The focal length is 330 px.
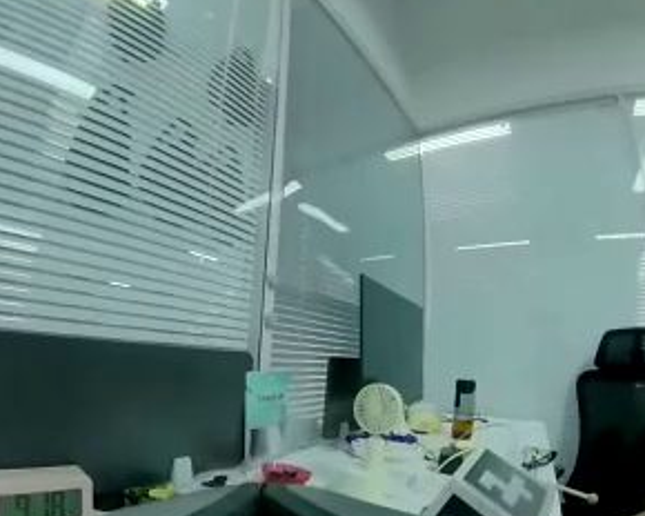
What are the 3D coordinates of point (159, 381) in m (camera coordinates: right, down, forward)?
(-0.255, 0.191, 0.459)

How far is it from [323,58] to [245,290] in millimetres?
972

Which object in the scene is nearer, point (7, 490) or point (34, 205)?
point (7, 490)

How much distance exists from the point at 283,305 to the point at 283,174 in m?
0.355

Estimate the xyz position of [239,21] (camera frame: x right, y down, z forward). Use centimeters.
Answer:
(-20.9, -69.9, 89.1)

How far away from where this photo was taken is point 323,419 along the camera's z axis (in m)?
0.863

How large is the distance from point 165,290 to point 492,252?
165.4 cm

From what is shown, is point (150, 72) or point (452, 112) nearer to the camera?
point (150, 72)

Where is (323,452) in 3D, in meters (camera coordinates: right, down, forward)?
(0.019, 0.495, 0.772)

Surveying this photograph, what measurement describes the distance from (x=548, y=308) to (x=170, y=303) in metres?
1.689

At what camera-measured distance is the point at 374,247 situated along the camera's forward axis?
4.410 feet

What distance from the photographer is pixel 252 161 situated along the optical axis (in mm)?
842

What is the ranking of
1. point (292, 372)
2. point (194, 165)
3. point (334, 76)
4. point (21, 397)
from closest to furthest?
point (21, 397)
point (194, 165)
point (292, 372)
point (334, 76)

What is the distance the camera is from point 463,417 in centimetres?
102.6

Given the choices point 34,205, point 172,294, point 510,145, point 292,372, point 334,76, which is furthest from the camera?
point 510,145

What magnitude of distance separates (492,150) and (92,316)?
81.24 inches

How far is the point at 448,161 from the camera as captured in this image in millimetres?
1981

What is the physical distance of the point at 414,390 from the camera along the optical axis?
1.176 m

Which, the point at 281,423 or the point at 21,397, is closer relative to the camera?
the point at 21,397

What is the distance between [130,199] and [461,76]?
215.2cm

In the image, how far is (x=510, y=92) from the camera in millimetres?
1850

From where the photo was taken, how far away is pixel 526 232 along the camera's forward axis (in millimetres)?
1681

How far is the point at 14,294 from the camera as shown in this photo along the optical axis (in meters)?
0.350
